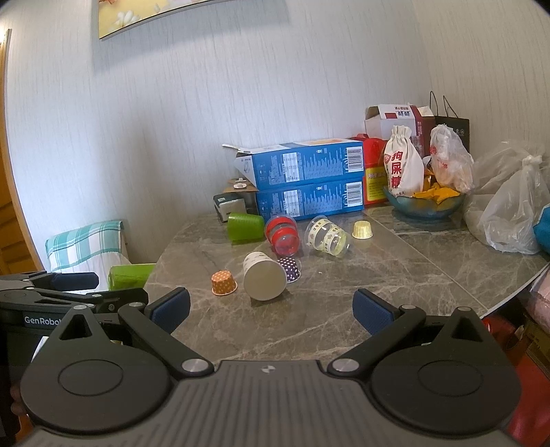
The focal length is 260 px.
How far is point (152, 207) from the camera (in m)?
0.925
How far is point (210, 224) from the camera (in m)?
0.822
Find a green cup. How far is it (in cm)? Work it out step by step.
Position in the image: (243, 227)
Edges: (245, 241), (246, 213)
Size in pixels = √((246 - 245)² + (241 - 213)²) = 28 px
Real size ≈ 6.9 cm
Distance = focal length × real size / size in pixels = 260 × 6.9 / 28 = 64.1 cm
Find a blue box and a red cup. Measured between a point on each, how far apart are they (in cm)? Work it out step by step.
Blue box: at (329, 197), depth ≈ 70.8 cm
Red cup: at (281, 228), depth ≈ 53.8 cm
Difference in the image plane ≈ 16.7 cm
Depth difference = 70.8 - 53.8 = 17.0 cm
Total distance = √(difference in the image plane² + depth difference²) = √(16.7² + 17.0²) = 23.8 cm
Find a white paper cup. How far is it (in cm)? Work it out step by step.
Position in the image: (264, 281)
Edges: (243, 276), (286, 275)
Size in pixels = √((286 - 243)² + (276 - 275)²) = 43 px
Real size ≈ 6.8 cm
Distance = focal length × real size / size in pixels = 260 × 6.8 / 43 = 41.1 cm
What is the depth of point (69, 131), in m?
0.764
